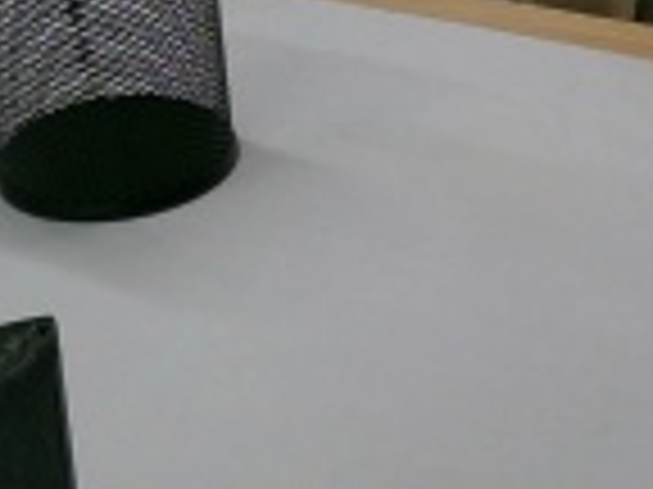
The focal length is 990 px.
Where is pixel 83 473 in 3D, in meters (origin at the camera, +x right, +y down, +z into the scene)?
(-0.054, 0.052, 0.226)

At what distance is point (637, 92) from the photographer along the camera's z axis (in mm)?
385

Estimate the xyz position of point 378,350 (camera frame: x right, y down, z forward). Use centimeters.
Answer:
(1.4, 2.8, 25.7)

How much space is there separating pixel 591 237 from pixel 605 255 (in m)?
0.010

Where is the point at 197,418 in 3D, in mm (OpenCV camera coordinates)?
(-31, 42, 239)

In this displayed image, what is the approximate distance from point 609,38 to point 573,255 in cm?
23.5

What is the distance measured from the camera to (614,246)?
0.292 meters

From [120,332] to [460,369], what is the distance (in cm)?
9.2

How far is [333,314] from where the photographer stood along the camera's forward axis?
27.1 centimetres

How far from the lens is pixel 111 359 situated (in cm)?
26.1

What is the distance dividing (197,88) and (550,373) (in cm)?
14.7

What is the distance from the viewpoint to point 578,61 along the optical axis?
41.3 cm

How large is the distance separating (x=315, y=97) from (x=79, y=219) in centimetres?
11.5

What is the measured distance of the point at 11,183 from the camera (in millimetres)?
328

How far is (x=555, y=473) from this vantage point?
21.5 centimetres

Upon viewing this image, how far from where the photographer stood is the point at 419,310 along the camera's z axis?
0.891 feet

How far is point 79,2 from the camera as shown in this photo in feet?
0.940

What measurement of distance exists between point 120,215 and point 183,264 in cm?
3.6
